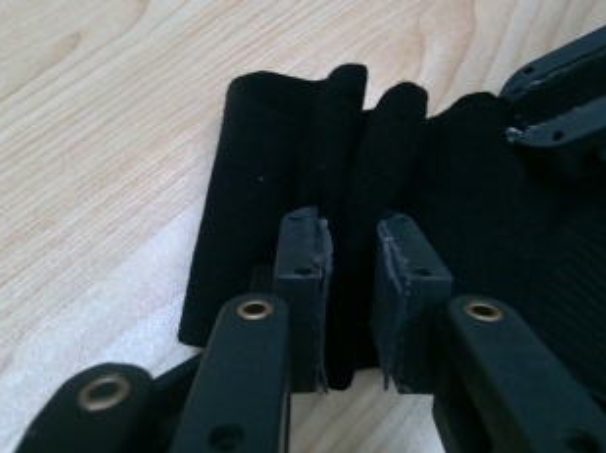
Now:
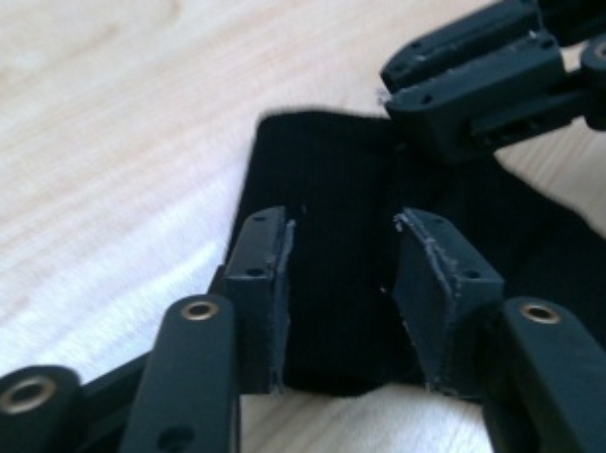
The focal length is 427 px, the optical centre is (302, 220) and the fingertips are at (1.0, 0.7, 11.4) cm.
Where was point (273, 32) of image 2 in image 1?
[252, 14]
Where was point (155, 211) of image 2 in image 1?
[145, 237]
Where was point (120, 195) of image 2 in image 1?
[104, 224]
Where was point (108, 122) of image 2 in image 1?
[82, 142]
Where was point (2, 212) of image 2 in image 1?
out of view
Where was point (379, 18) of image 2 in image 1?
out of view
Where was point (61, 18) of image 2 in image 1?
[20, 32]
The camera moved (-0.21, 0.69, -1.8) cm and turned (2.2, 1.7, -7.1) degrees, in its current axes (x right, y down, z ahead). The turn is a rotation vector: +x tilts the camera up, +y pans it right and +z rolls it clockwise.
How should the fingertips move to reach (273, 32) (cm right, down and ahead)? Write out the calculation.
Same point in image 1: (252, 14)
Lens distortion: small
Corrected for the turn = (252, 14) rotated by (-2.2, -1.7, 7.1) degrees = (265, 28)
Parallax in x = 265 − 273 = -8 px, too small to triangulate
Estimated depth ≈ 20.1 cm
Right of the camera = (x − centre x) × depth / focal length = (273 − 302) × 20.1 / 427 = -1.4 cm
Down from the camera = (y − centre y) × depth / focal length = (32 − 220) × 20.1 / 427 = -8.8 cm
Offset = (right, down, depth) − fingertips = (-1.4, -8.8, 20.1) − (1.0, 0.7, 11.4) = (-2.4, -9.5, 8.7) cm
Between the fingers? no
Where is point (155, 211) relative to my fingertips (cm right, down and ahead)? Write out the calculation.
Same point in image 1: (145, 237)
Lens distortion: small
Corrected for the turn = (145, 237) rotated by (-2.2, -1.7, 7.1) degrees = (128, 233)
Parallax in x = 128 − 155 = -27 px
Pixels from centre = 128 − 302 = -174 px
Depth = (focal length × move right − pixels from centre × move ahead) / parallax = (427 × (-0.21) − (-174) × (-1.8)) / (-27) = (-89.67 − 313.2) / (-27) = -402.87 / (-27) = 14.9 cm
Right of the camera = (x − centre x) × depth / focal length = (155 − 302) × 14.9 / 427 = -5.1 cm
Down from the camera = (y − centre y) × depth / focal length = (211 − 220) × 14.9 / 427 = -0.3 cm
Offset = (right, down, depth) − fingertips = (-5.1, -0.3, 14.9) − (1.0, 0.7, 11.4) = (-6.1, -1.0, 3.5) cm
Between the fingers? no
